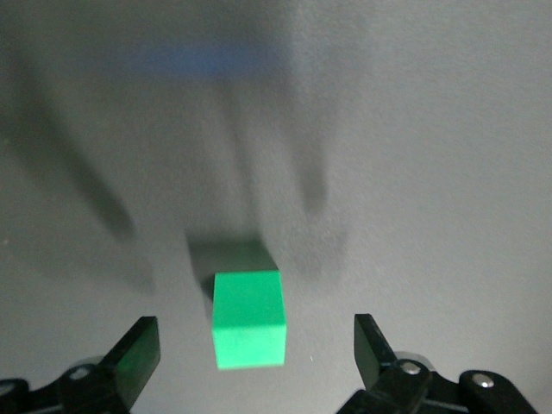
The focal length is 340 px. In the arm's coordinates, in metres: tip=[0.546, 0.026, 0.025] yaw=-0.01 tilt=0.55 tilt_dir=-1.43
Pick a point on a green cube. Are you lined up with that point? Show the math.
Green cube: pixel (249, 319)
Spot straight below the gripper: (257, 337)
Gap right in the image ≈ -0.003 m
Gap up in the image ≈ 0.011 m
Image right, in the arm's axes = (cos(yaw), sin(yaw)) = (cos(-0.01), sin(-0.01)) = (1.000, -0.010)
Image up, in the arm's axes = (-sin(yaw), cos(yaw)) = (0.010, 1.000)
Move = gap right * image right + gap up * image up = -0.003 * (1.000, -0.010) + 0.011 * (0.010, 1.000) = (-0.003, 0.011) m
New position = tip + move = (0.546, 0.026) + (-0.003, 0.011) = (0.543, 0.037) m
Length of the move = sqrt((-0.003)^2 + 0.011^2) = 0.011 m
Lined up (within 0.02 m)? 0.011 < 0.02, so yes
